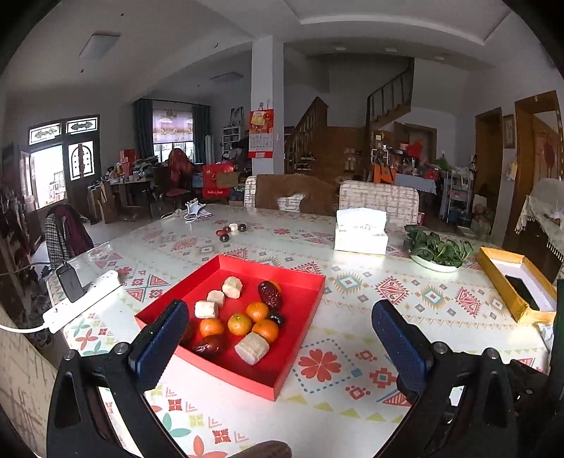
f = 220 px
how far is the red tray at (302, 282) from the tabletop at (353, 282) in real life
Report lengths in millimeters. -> A straight line from the tabletop at (353, 282) to the red tray at (302, 282) would be 106 mm long.
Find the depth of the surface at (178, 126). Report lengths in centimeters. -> The camera is separated from the surface at (178, 126) by 550.8 cm.
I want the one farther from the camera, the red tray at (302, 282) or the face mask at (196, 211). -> Depth comparison of the red tray at (302, 282) and the face mask at (196, 211): the farther is the face mask.
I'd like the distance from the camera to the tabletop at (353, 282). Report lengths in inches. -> In camera coordinates, the tabletop at (353, 282) has a depth of 16.2 in.
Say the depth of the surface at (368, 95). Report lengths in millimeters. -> The distance from the camera to the surface at (368, 95) is 3819 mm.
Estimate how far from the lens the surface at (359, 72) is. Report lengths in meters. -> From the lens, the surface at (359, 72) is about 3.641 m away.
